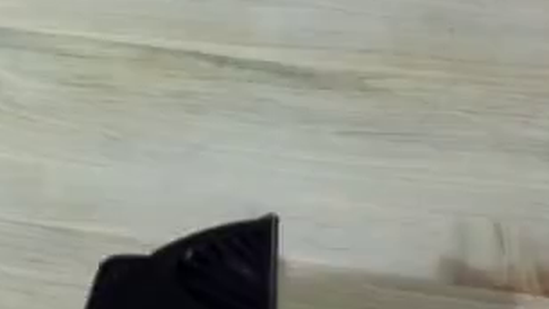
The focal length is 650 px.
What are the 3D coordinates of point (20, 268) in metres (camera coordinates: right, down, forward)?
(-0.170, 0.077, 0.437)

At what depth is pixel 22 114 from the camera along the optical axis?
0.468m

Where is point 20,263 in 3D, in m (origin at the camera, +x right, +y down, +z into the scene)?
(-0.171, 0.073, 0.438)

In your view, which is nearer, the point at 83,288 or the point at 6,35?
the point at 83,288

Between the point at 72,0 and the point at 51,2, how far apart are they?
1.6 cm

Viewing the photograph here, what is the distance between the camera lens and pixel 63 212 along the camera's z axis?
0.447 meters

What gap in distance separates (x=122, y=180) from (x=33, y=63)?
112 mm

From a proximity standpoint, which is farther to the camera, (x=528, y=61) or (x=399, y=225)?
(x=528, y=61)

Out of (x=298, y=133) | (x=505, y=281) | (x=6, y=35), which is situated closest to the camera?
(x=505, y=281)

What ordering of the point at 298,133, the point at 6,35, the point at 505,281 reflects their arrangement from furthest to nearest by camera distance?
1. the point at 6,35
2. the point at 298,133
3. the point at 505,281

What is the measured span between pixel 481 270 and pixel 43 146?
311 millimetres

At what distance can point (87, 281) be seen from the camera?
43.3 cm

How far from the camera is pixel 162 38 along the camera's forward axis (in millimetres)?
481

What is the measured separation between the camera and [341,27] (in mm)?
477

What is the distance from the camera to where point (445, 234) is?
433 mm

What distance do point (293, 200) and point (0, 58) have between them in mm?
238

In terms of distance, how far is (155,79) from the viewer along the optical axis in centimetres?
47.2

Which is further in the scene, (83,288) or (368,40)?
(368,40)

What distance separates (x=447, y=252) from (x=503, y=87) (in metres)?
0.125

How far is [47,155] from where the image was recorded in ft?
1.505

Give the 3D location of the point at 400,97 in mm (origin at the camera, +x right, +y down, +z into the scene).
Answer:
(89, -39, 461)

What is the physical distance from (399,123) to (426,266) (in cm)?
10.1

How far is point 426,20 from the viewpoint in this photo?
477 mm
